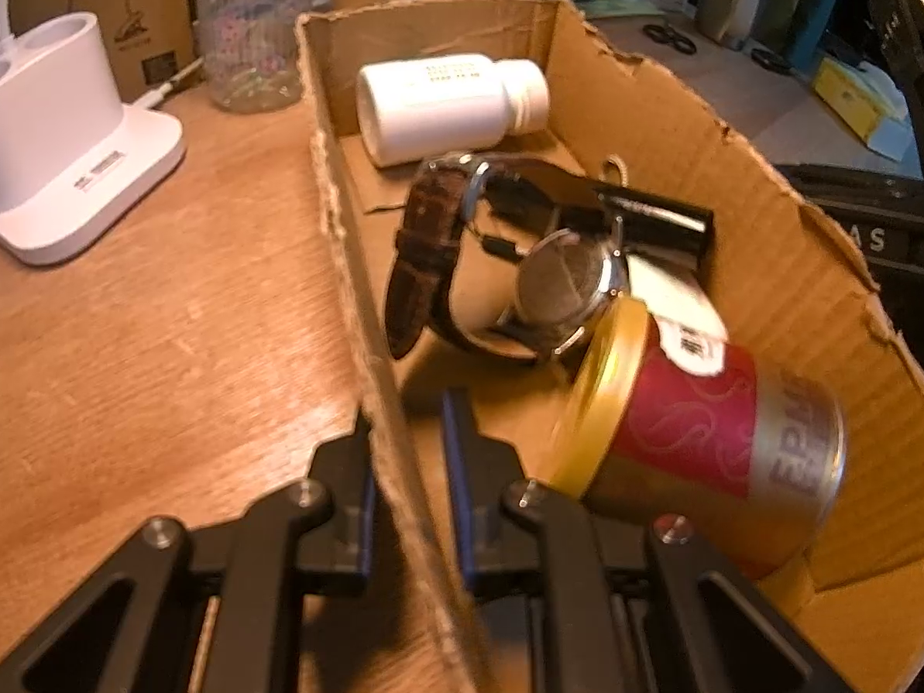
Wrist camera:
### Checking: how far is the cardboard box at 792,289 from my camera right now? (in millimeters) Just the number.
107

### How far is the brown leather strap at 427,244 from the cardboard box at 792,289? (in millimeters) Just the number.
111

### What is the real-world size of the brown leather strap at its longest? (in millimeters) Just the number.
46

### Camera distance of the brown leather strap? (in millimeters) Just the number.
107

